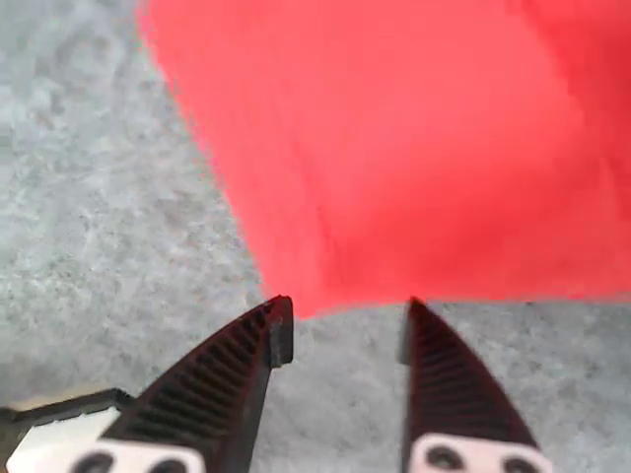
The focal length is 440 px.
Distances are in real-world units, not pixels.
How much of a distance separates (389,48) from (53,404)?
8.15 inches

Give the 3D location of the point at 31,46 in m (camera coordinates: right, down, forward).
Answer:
(-0.082, -0.053, 0.124)

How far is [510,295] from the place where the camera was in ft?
0.505

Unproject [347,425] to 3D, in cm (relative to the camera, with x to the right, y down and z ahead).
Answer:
(1.0, 8.2, 19.4)

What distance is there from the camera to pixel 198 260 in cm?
15.7

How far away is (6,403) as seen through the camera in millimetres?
206

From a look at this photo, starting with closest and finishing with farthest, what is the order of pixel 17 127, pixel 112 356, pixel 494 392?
pixel 494 392 < pixel 17 127 < pixel 112 356

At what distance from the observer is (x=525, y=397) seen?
0.583 ft

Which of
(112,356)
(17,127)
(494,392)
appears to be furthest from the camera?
(112,356)

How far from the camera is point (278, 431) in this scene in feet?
0.649

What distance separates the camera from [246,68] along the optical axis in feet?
0.405

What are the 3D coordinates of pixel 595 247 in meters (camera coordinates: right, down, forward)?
(0.087, 0.003, 0.142)

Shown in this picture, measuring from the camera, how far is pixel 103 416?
0.641 ft

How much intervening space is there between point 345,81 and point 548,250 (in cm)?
8.5

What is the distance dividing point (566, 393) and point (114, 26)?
20.0 cm

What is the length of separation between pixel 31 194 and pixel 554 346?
0.190 metres

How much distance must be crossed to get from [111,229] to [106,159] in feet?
0.084

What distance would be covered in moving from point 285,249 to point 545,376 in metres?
0.112

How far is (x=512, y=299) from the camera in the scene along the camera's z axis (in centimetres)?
15.5

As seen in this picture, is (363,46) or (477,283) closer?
(363,46)

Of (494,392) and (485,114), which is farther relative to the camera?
(485,114)

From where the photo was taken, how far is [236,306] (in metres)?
0.166

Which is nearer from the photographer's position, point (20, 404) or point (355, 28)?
point (355, 28)
